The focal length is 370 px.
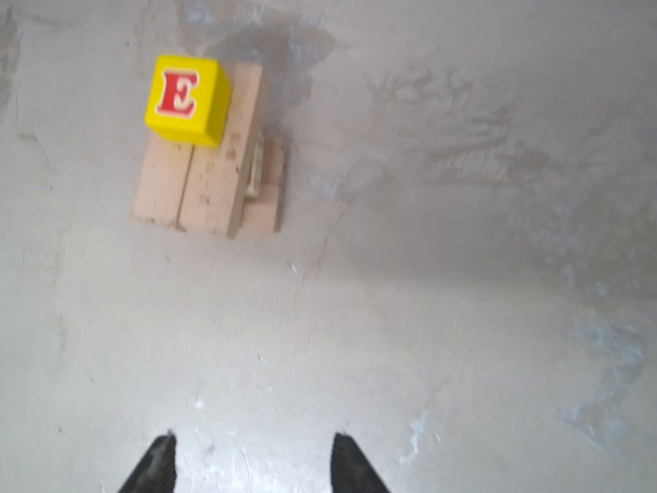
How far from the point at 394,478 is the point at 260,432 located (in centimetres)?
7.5

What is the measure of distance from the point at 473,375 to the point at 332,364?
0.071 m

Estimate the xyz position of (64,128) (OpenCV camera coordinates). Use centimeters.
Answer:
(-18.2, -7.7, 22.7)

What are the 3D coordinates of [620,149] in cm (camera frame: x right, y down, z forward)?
(14.0, -4.5, 21.8)

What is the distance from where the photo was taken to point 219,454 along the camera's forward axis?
0.689 ft

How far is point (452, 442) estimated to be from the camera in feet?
0.687

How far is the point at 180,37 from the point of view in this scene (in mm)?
229

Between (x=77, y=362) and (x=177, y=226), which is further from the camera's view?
(x=77, y=362)

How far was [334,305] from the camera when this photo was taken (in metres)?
0.215

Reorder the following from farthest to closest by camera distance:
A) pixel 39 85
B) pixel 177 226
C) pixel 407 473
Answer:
1. pixel 39 85
2. pixel 407 473
3. pixel 177 226

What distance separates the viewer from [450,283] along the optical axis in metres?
0.215

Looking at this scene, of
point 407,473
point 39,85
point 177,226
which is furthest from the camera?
point 39,85

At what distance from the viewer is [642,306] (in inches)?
8.38

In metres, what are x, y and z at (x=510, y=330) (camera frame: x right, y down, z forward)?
(0.089, 0.041, 0.213)

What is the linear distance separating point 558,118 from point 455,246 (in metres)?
0.079

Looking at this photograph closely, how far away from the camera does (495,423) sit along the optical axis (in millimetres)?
210

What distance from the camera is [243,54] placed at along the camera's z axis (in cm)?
22.7

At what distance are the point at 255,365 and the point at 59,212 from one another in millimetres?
164

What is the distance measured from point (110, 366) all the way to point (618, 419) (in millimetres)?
274

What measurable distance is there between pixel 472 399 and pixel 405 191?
107mm

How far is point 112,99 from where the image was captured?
228mm

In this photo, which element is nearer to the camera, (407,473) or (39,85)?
(407,473)

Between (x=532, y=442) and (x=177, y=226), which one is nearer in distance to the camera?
(x=177, y=226)
